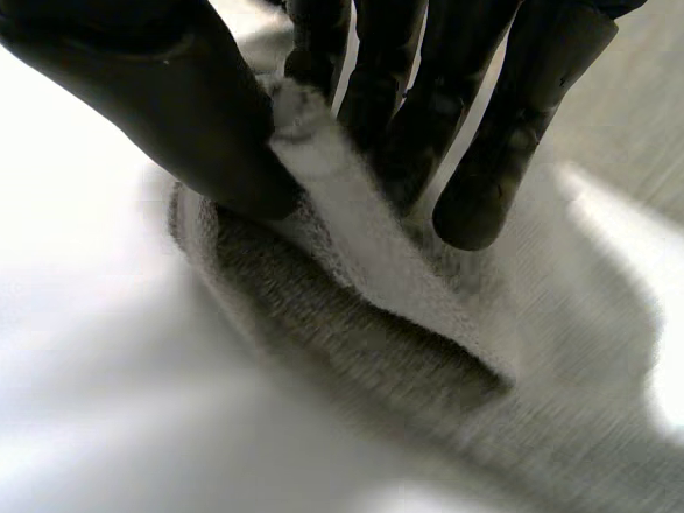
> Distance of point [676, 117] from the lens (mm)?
570 mm
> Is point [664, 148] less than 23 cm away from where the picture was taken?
No
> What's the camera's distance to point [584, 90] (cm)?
63.3 cm
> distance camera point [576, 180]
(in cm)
61.9 cm
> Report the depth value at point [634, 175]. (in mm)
609 mm
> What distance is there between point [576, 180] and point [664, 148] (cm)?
10.4 cm
